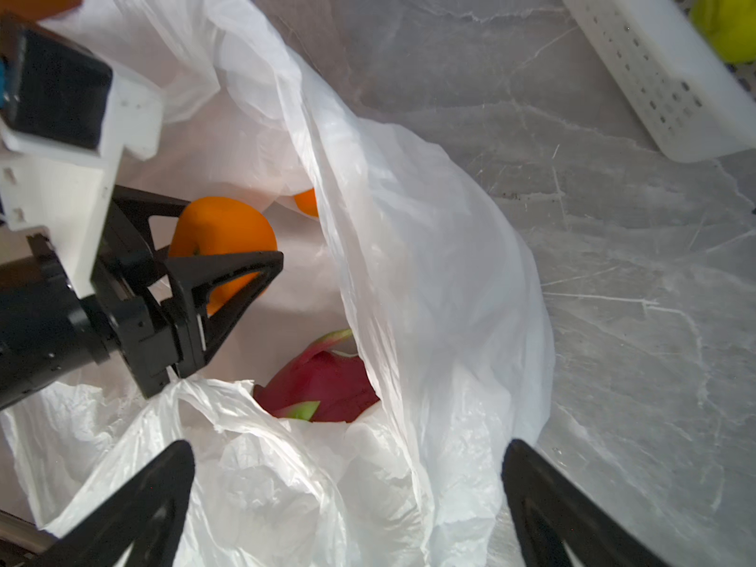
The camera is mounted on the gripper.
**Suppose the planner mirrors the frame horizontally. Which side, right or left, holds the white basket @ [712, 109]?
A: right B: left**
B

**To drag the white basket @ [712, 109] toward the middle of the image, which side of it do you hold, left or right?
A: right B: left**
B

